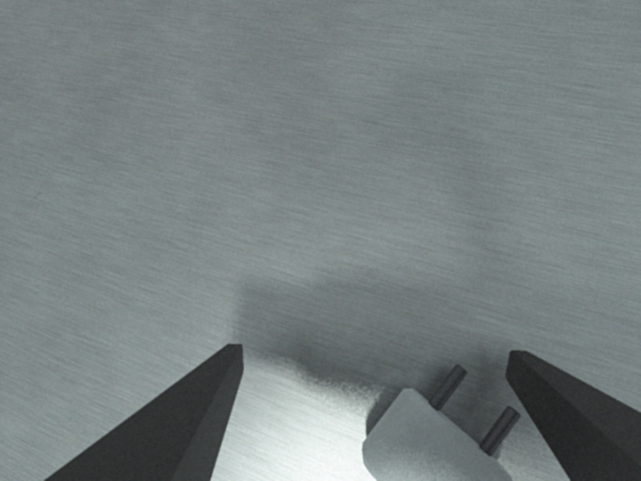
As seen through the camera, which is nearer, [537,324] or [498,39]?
[537,324]

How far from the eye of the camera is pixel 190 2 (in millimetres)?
186

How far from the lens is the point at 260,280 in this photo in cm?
14.2

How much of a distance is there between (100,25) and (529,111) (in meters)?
0.23

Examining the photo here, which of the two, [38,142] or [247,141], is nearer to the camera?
[247,141]

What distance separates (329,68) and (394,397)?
0.478 feet

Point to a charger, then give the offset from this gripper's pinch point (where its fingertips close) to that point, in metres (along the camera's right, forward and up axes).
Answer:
(433,441), offset (0.015, -0.012, -0.020)

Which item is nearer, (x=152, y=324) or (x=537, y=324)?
(x=537, y=324)

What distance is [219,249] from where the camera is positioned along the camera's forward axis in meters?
0.15

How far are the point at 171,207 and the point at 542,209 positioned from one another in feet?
0.51

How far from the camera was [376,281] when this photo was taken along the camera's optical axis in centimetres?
13.4

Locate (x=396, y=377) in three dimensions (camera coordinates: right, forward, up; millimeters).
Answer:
(28, 125, -50)

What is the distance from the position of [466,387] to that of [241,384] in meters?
0.08

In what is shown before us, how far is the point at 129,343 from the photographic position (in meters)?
0.14

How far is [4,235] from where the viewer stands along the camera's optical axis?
6.62 inches

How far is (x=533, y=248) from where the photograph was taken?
0.420 feet

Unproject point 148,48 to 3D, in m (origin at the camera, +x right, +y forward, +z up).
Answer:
(-0.093, 0.183, 0.103)

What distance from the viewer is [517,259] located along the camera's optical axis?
0.13 meters
